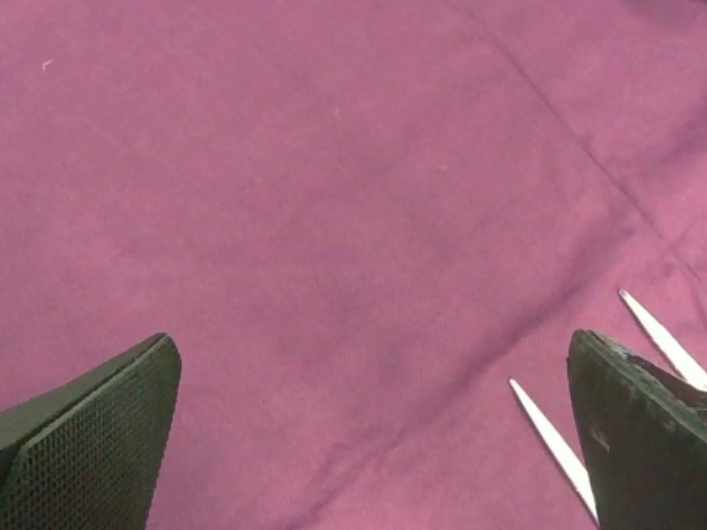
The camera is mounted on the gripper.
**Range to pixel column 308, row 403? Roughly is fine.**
Pixel column 308, row 403 sits about 295 mm away.

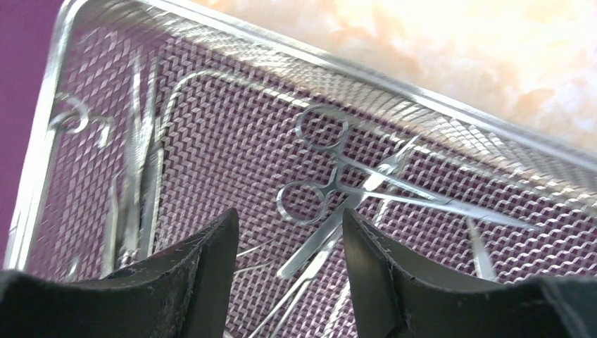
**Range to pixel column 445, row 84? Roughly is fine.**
Pixel column 445, row 84 sits about 184 mm away.

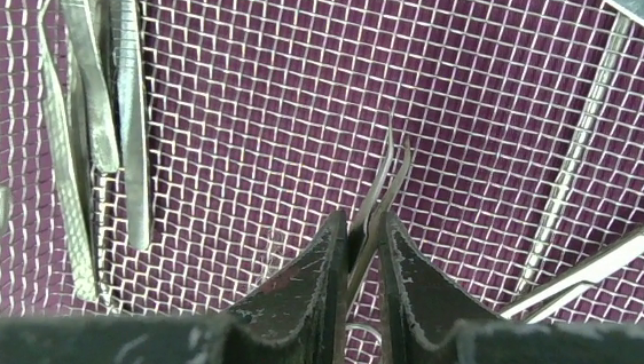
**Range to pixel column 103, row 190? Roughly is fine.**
Pixel column 103, row 190 sits about 192 mm away.

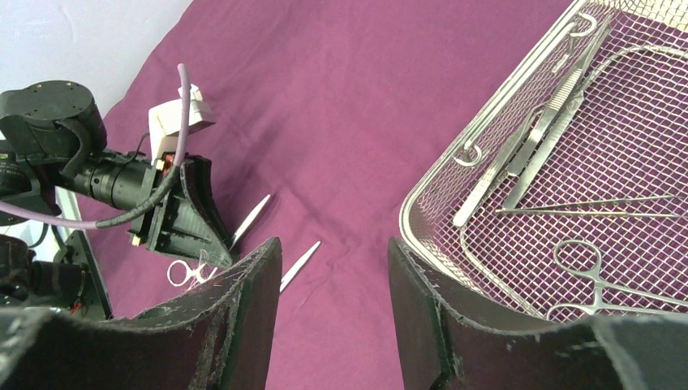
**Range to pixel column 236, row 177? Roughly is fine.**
Pixel column 236, row 177 sits about 433 mm away.

